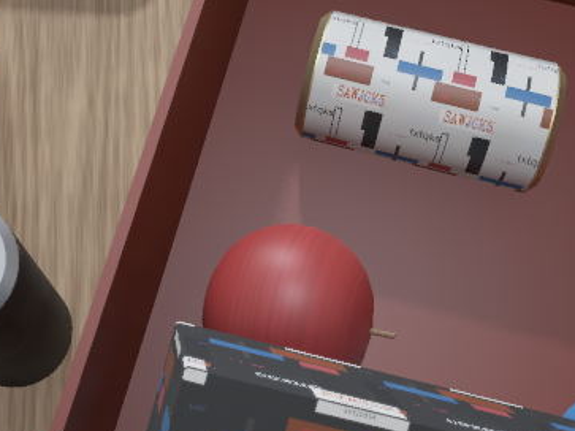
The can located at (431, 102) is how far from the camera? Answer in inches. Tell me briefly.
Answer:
Estimated at 19.5 inches.
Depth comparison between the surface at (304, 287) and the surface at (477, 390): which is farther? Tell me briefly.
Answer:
The surface at (477, 390) lies farther out.
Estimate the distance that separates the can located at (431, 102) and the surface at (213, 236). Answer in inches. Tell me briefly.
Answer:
Straight line: 5.1 inches.
